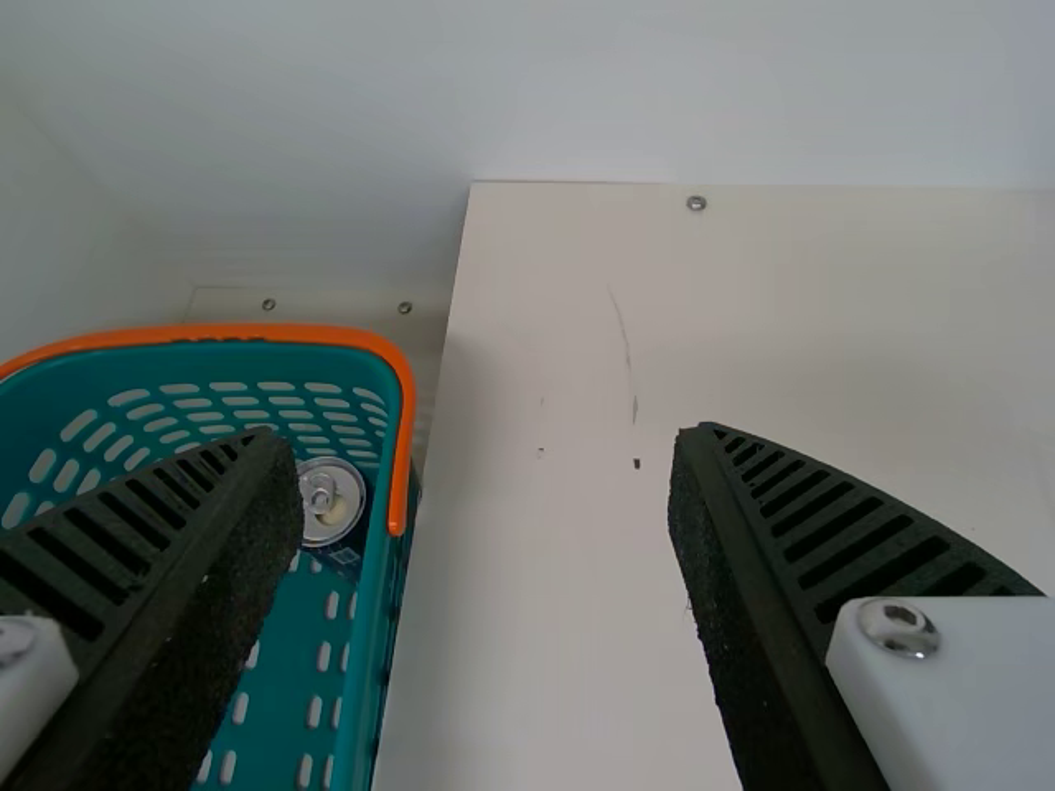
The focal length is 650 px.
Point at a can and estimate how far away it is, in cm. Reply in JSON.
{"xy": [332, 500], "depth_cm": 36.8}
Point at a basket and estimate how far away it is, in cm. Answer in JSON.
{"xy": [399, 447], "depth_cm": 32.3}
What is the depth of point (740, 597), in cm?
8.1
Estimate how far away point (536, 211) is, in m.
0.474
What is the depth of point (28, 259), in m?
0.468
